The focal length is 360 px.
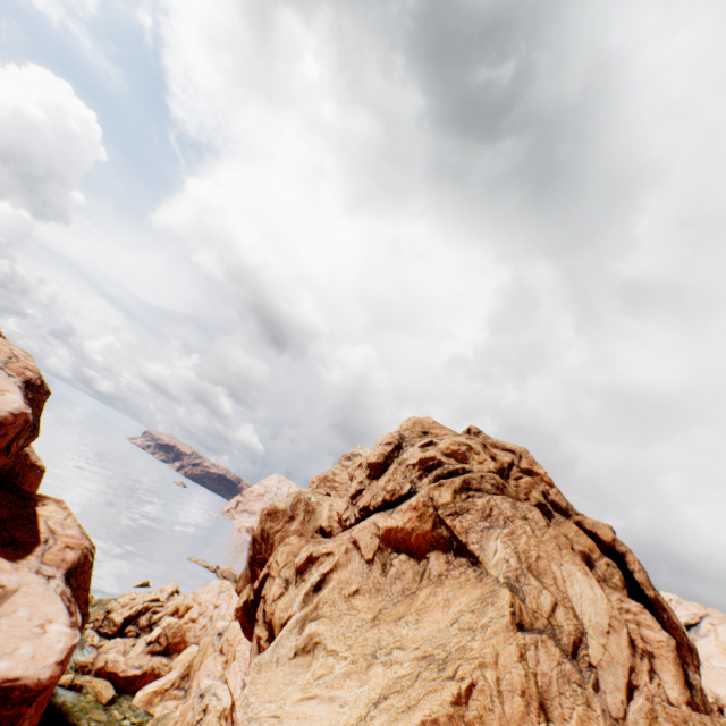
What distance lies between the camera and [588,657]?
1989cm

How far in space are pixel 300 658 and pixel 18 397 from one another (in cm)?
2639

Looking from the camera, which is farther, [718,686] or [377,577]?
[718,686]

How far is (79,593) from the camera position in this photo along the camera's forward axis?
25531mm

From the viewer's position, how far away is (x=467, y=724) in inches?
613

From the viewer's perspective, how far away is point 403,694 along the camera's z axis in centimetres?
1620

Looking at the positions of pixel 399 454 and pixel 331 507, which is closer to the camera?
pixel 399 454

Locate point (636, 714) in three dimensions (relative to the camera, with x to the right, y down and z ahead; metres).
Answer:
(14.34, 18.38, 19.00)

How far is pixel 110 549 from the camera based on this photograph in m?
69.9

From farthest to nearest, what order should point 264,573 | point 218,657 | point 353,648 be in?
point 218,657
point 264,573
point 353,648

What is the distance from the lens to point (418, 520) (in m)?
24.2

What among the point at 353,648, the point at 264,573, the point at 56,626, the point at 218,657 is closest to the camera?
the point at 353,648

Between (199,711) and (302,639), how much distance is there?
18469mm

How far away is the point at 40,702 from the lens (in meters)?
21.1

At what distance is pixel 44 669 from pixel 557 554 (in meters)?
30.0

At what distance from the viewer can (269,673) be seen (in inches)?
703

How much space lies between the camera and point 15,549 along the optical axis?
2306cm

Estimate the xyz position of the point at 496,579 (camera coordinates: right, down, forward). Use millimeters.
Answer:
(7998, 12967, 21781)

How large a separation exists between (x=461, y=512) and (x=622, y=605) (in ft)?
41.4

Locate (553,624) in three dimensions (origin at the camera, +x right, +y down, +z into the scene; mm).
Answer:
(10632, 14631, 20312)

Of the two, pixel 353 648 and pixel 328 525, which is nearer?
pixel 353 648

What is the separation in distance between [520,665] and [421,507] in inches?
364

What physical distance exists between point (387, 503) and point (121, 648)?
39765 millimetres
